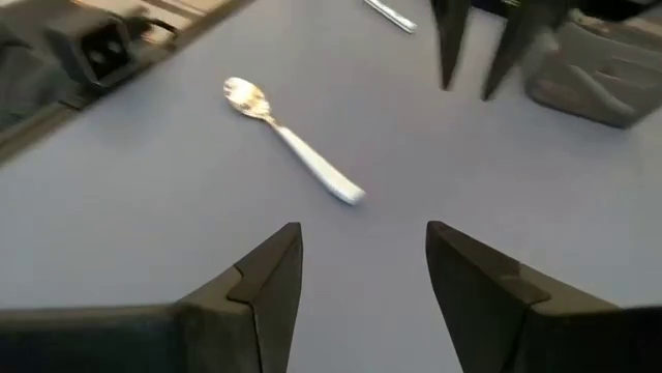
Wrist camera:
[request] Please tell me if, in the camera image, the end effector must shift up or down to be aimed at the pale-handled spoon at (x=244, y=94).
[reply] up
[request] Measured only along the gripper's pointing direction, how far away from the fingertips is the pale-handled spoon?
[reply] 218 mm
[request] side-to-side offset of the pale-handled spoon from fingertips
[reply] 88 mm left
